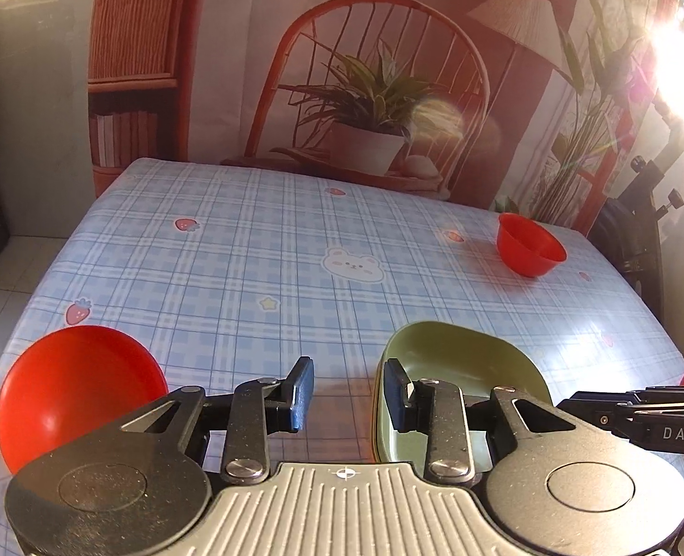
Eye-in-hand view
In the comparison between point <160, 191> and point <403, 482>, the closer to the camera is point <403, 482>.
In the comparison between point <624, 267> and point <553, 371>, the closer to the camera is point <553, 371>.
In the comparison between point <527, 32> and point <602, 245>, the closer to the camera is point <527, 32>.
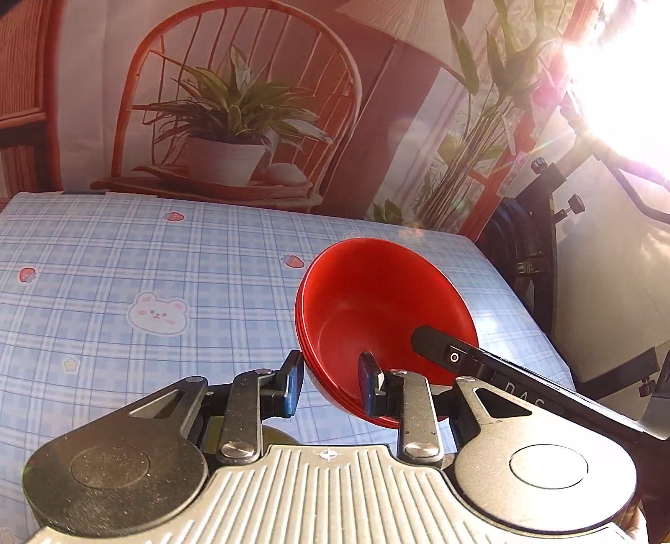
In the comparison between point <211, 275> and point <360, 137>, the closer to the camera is point <211, 275>.
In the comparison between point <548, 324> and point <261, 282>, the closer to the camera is point <261, 282>.
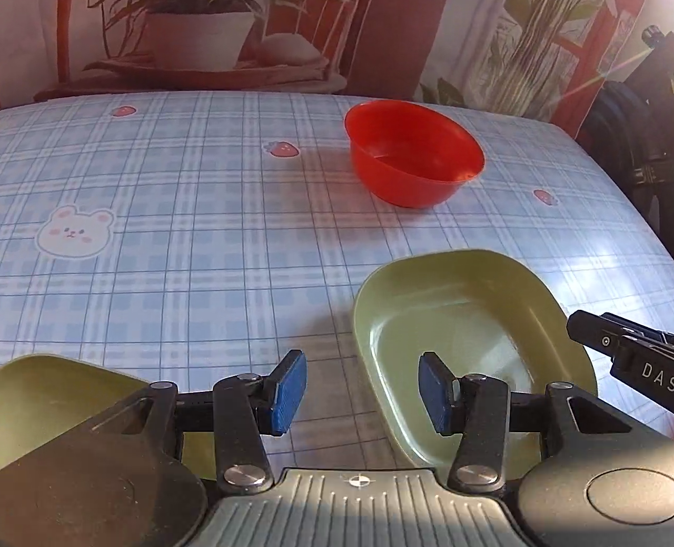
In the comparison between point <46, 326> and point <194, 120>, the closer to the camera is point <46, 326>.
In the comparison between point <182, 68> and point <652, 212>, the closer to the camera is point <182, 68>.
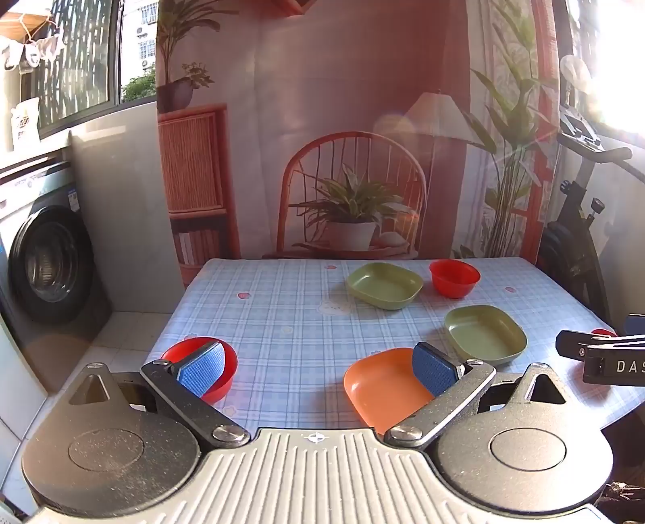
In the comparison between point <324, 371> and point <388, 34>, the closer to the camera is point <324, 371>.
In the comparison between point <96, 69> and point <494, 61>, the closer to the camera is point <494, 61>.
